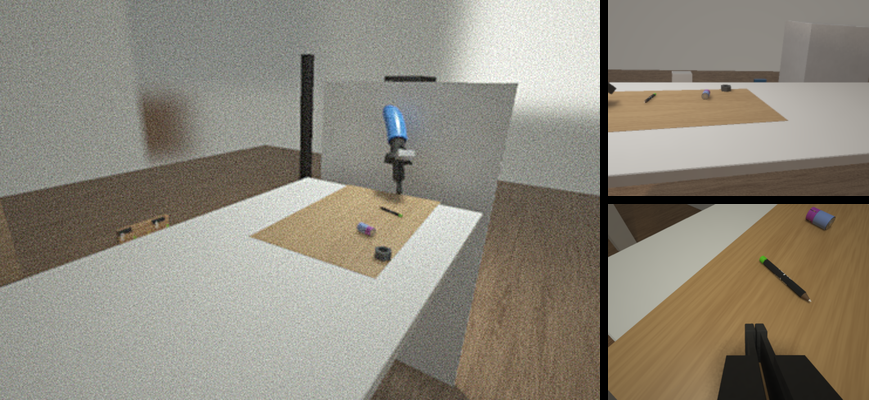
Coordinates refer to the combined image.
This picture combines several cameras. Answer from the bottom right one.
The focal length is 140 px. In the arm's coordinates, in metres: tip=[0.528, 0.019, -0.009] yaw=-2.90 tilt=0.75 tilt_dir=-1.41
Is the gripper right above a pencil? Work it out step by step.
Pencil: pixel (784, 278)
Spot straight below the gripper: (749, 349)
Offset right in the image ≈ 0.053 m
Offset up in the image ≈ 0.096 m
Image right, in the arm's axes = (cos(yaw), sin(yaw)) = (cos(-2.90), sin(-2.90)) = (-0.971, -0.239)
Image up, in the arm's axes = (-sin(yaw), cos(yaw)) = (0.239, -0.971)
Move = offset right · image right + offset up · image up = 0.053 · (-0.971, -0.239) + 0.096 · (0.239, -0.971) = (-0.029, -0.106) m
Goal = tip + move = (0.528, 0.019) + (-0.029, -0.106) = (0.499, -0.087) m
Length of the move = √((-0.029)² + (-0.106)²) = 0.110 m
Lined up (within 0.02 m)? 0.110 ≥ 0.02, so no
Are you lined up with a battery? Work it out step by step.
Battery: pixel (820, 218)
Spot straight below the gripper: (749, 349)
Offset right in the image ≈ 0.153 m
Offset up in the image ≈ 0.256 m
Image right, in the arm's axes = (cos(yaw), sin(yaw)) = (cos(-2.90), sin(-2.90)) = (-0.971, -0.239)
Image up, in the arm's axes = (-sin(yaw), cos(yaw)) = (0.239, -0.971)
Move = offset right · image right + offset up · image up = 0.153 · (-0.971, -0.239) + 0.256 · (0.239, -0.971) = (-0.087, -0.285) m
Goal = tip + move = (0.528, 0.019) + (-0.087, -0.285) = (0.441, -0.266) m
Length of the move = √((-0.087)² + (-0.285)²) = 0.298 m
Lined up (within 0.02 m)? 0.298 ≥ 0.02, so no
